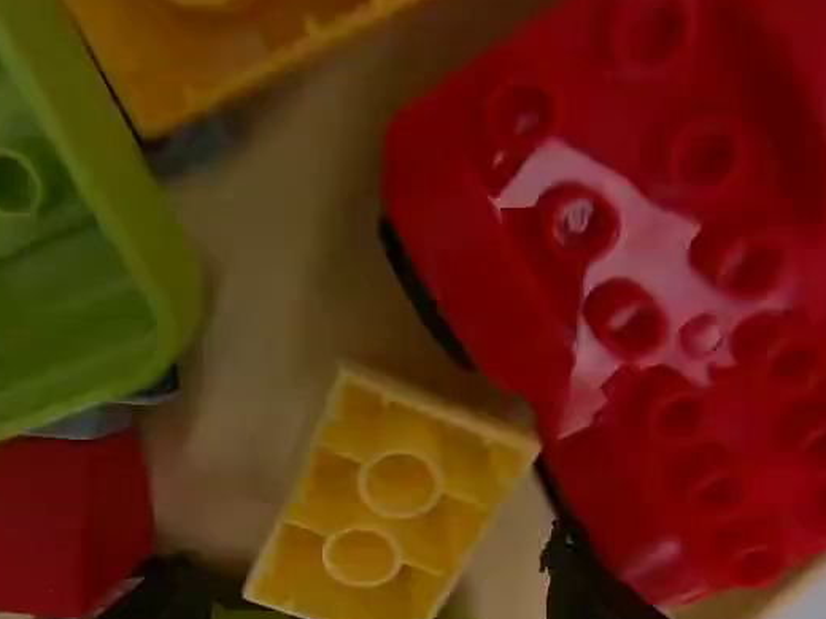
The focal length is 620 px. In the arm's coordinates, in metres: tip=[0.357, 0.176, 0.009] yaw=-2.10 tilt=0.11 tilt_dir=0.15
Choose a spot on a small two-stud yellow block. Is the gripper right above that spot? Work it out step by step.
Small two-stud yellow block: at (385, 511)
Where the gripper would land: (377, 578)
Gap right in the image ≈ 0.001 m
Gap up in the image ≈ 0.014 m
Image right, in the arm's axes = (cos(yaw), sin(yaw)) = (cos(-2.10), sin(-2.10)) = (-0.505, -0.863)
Image up, in the arm's axes = (-sin(yaw), cos(yaw)) = (0.863, -0.505)
Move = gap right × image right + gap up × image up = 0.001 × (-0.505, -0.863) + 0.014 × (0.863, -0.505) = (0.012, -0.008) m
Target = tip + move = (0.357, 0.176) + (0.012, -0.008) = (0.369, 0.168) m
Distance to move = √(0.012² + (-0.008)²) = 0.014 m
Lined up (within 0.02 m)? 0.014 < 0.02, so yes
